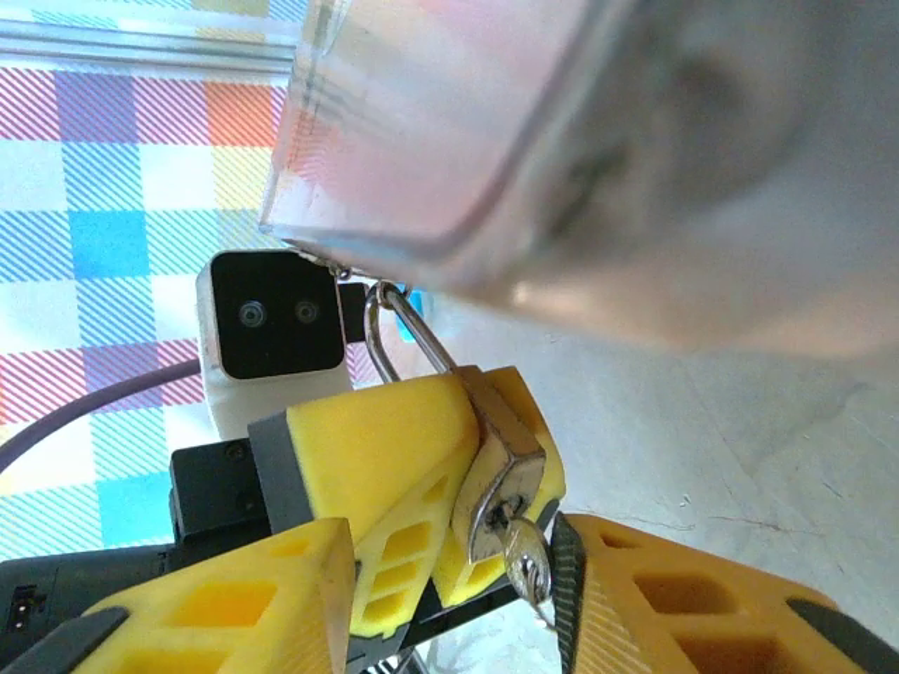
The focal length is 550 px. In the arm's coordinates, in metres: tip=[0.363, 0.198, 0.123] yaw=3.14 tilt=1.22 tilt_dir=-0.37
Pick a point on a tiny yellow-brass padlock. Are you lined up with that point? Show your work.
Tiny yellow-brass padlock: at (499, 457)
Where the gripper would land if lowered straight down: (883, 460)
Error right in the image ≈ -0.003 m
Error up in the image ≈ 0.014 m
Image right, in the arm's axes = (cos(yaw), sin(yaw)) = (cos(3.14), sin(3.14)) = (-1.000, 0.002)
Image up, in the arm's axes = (-sin(yaw), cos(yaw)) = (-0.002, -1.000)
Move = error right * image right + error up * image up = -0.003 * (-1.000, 0.002) + 0.014 * (-0.002, -1.000) = (0.003, -0.014) m
New position = tip + move = (0.363, 0.198) + (0.003, -0.014) = (0.366, 0.184) m
Distance to move = sqrt(0.003^2 + (-0.014)^2) = 0.014 m
Lined up (within 0.02 m)? 0.014 < 0.02, so yes
